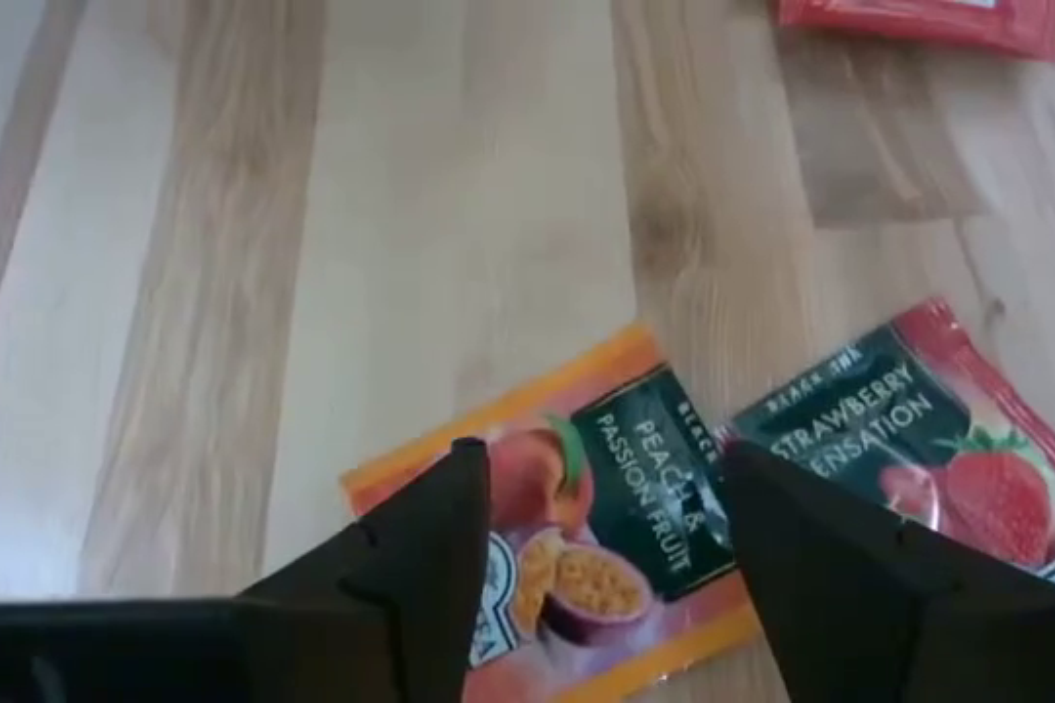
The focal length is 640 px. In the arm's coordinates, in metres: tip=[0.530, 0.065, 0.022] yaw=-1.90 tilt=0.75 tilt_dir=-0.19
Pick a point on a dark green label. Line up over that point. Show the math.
Dark green label: at (655, 518)
Where the gripper would land: (612, 490)
Gap right in the picture ≈ 0.008 m
Gap up in the picture ≈ -0.006 m
Picture right, in the arm's axes = (cos(yaw), sin(yaw)) = (cos(-1.90), sin(-1.90)) = (-0.323, -0.946)
Picture up, in the arm's axes = (-sin(yaw), cos(yaw)) = (0.946, -0.323)
Move = gap right * picture right + gap up * picture up = 0.008 * (-0.323, -0.946) + (-0.006) * (0.946, -0.323) = (-0.008, -0.006) m
Goal = tip + move = (0.530, 0.065) + (-0.008, -0.006) = (0.522, 0.059) m
Length of the move = sqrt((-0.008)^2 + (-0.006)^2) = 0.010 m
Lined up to begin with (within 0.02 m)? 0.010 < 0.02, so yes
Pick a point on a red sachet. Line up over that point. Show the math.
Red sachet: at (1016, 28)
Where the gripper would land: (612, 490)
Gap right in the picture ≈ 0.099 m
Gap up in the picture ≈ 0.104 m
Picture right, in the arm's axes = (cos(yaw), sin(yaw)) = (cos(-1.90), sin(-1.90)) = (-0.323, -0.946)
Picture up, in the arm's axes = (-sin(yaw), cos(yaw)) = (0.946, -0.323)
Move = gap right * picture right + gap up * picture up = 0.099 * (-0.323, -0.946) + 0.104 * (0.946, -0.323) = (0.066, -0.127) m
Goal = tip + move = (0.530, 0.065) + (0.066, -0.127) = (0.596, -0.062) m
Length of the move = sqrt(0.066^2 + (-0.127)^2) = 0.143 m
Lined up to begin with (within 0.02 m)? 0.143 >= 0.02, so no
